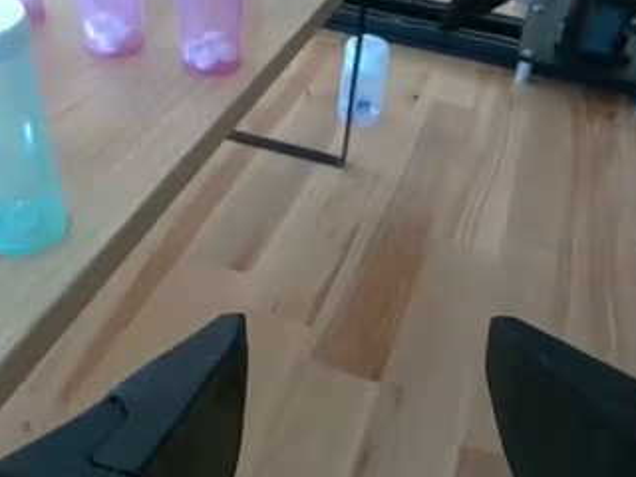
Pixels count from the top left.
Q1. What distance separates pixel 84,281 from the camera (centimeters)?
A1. 16.8 centimetres

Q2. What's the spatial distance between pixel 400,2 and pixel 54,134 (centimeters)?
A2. 49.1 centimetres

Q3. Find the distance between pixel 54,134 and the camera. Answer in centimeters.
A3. 21.1 centimetres

